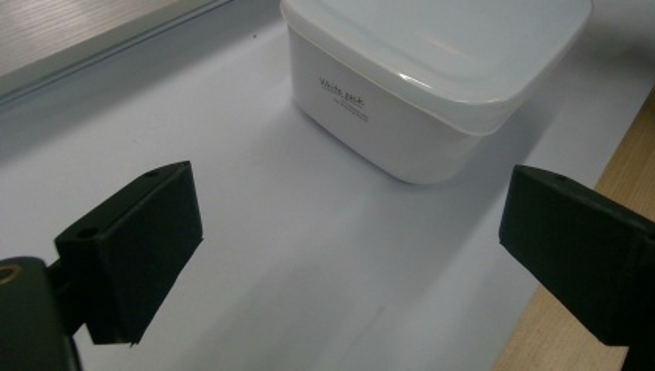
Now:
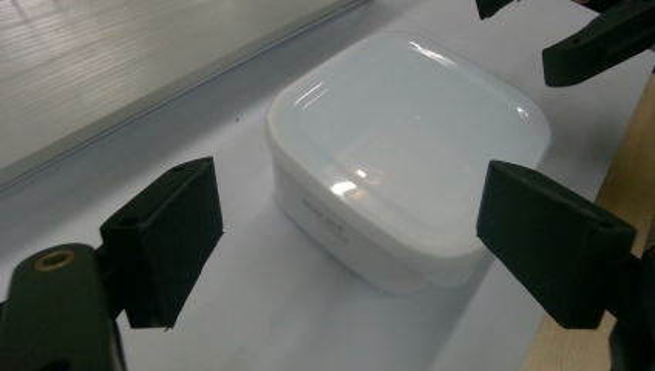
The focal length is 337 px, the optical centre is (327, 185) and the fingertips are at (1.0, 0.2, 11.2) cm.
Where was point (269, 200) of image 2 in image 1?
[287, 104]
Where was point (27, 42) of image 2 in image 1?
out of view
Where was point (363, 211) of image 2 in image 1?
[386, 63]
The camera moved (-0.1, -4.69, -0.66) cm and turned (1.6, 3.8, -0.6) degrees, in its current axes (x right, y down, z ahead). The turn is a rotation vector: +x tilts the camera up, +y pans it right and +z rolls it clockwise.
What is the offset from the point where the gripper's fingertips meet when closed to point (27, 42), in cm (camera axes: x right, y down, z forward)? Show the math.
Match in image 1: out of view, so can't triangulate
Depth by eye ≈ 23.1 cm
Right of the camera ≈ -20.8 cm
Down from the camera ≈ -9.9 cm
Offset = (right, down, depth) − fingertips = (-20.8, -9.9, 23.1) − (1.0, 0.2, 11.2) = (-21.8, -10.1, 11.9) cm
Between the fingers? no
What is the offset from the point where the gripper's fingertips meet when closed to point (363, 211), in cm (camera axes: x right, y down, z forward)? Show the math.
Match in image 1: (386, 63)
Lens distortion: small
Without the rotation = (386, 63) rotated by (-1.6, -3.8, 0.6) degrees = (364, 75)
Disparity in y = 75 − 211 = -136 px
Pixels from centre = 75 − 185 = -110 px
Depth = (focal length × move down − pixels from centre × move ahead) ÷ disparity = (337 × (-4.69) − (-110) × (-0.66)) ÷ (-136) = (-1580.53 − 72.6) ÷ (-136) = -1653.13 ÷ (-136) = 12.2 cm
Right of the camera = (x − centre x) × depth ÷ focal length = (363 − 327) × 12.2 ÷ 337 = 1.3 cm
Down from the camera = (y − centre y) × depth ÷ focal length = (211 − 185) × 12.2 ÷ 337 = 0.9 cm
Offset = (right, down, depth) − fingertips = (1.3, 0.9, 12.2) − (1.0, 0.2, 11.2) = (0.3, 0.7, 1.0) cm
Between the fingers? maybe
